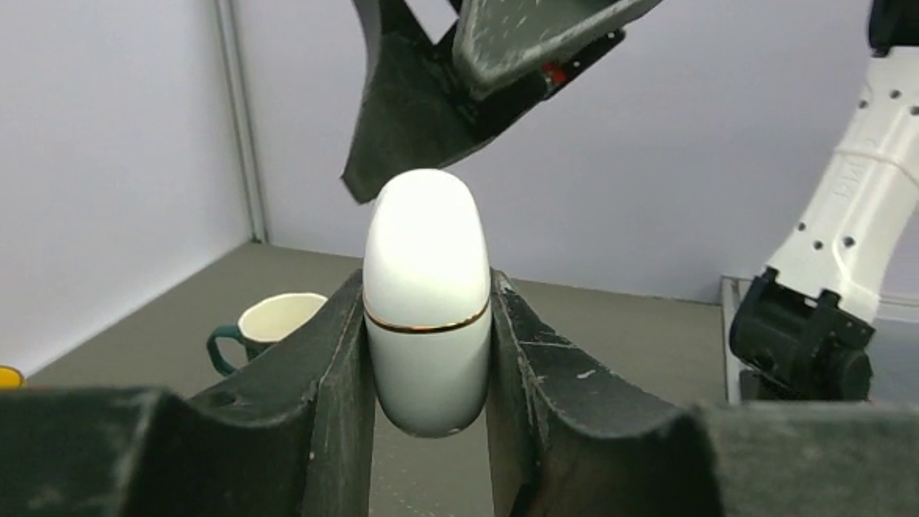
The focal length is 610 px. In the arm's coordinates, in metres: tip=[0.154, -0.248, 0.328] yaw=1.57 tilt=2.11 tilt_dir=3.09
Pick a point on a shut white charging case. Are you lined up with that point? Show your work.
Shut white charging case: pixel (427, 300)
Where the gripper would land if it went straight down: below the picture
Error right in the picture ≈ 0.001 m
Error up in the picture ≈ -0.037 m (measured parallel to the ground, though from here the point appears above the landing spot)
Picture right, in the arm's axes = (cos(yaw), sin(yaw)) = (cos(1.57), sin(1.57)) = (0.001, 1.000)
Picture up, in the arm's axes = (-sin(yaw), cos(yaw)) = (-1.000, 0.001)
Move = error right × picture right + error up × picture up = 0.001 × (0.001, 1.000) + (-0.037) × (-1.000, 0.001) = (0.037, 0.001) m
New position = tip + move = (0.154, -0.248) + (0.037, 0.001) = (0.191, -0.247) m
Distance to move = √(0.037² + 0.001²) = 0.037 m
Lined up (within 0.02 m)? 0.037 ≥ 0.02, so no
